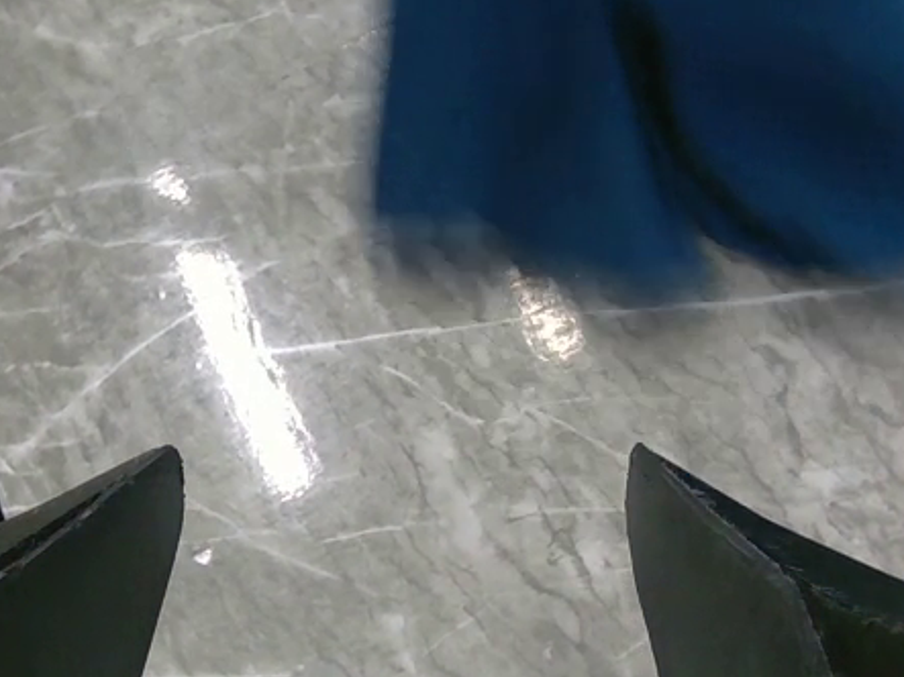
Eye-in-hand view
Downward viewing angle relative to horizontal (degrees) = 75
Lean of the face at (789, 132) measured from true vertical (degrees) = 32
